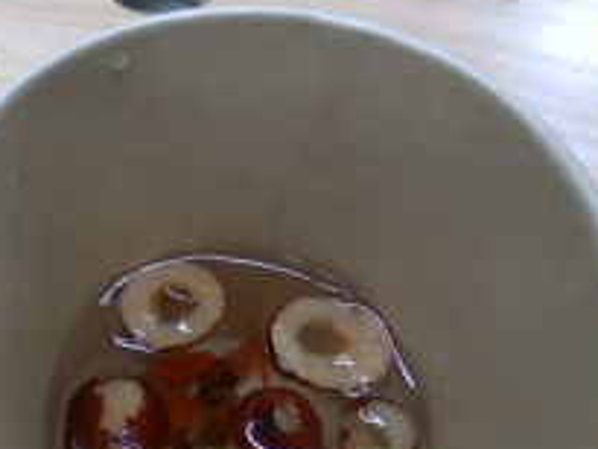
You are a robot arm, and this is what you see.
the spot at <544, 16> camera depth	12.3 inches
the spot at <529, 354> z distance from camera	3.4 inches
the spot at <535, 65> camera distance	11.2 inches
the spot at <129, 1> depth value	10.9 inches
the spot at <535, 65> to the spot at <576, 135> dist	1.7 inches
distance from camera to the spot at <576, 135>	10.1 inches
